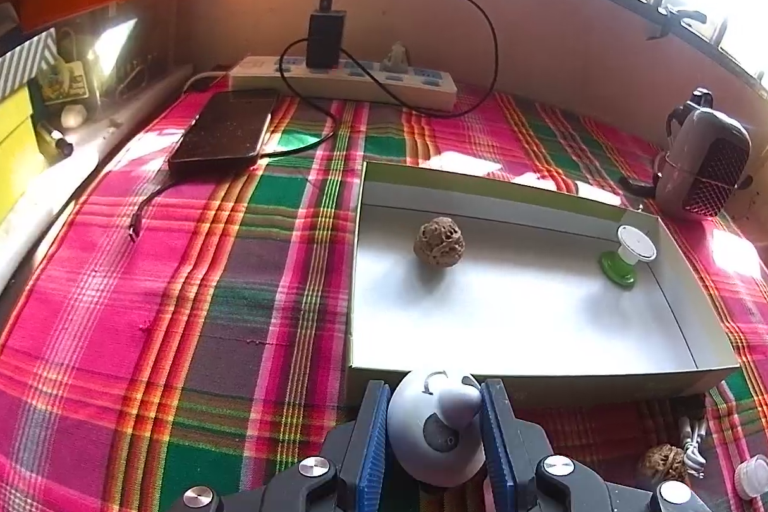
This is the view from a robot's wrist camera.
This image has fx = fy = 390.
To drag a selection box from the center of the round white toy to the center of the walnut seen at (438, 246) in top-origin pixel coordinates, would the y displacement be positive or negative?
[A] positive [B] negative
[B] negative
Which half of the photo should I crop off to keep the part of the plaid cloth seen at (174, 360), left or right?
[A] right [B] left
[A] right
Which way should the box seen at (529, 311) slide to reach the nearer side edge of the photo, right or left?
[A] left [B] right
[B] right
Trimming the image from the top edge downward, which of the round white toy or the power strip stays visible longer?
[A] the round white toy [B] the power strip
[A] the round white toy
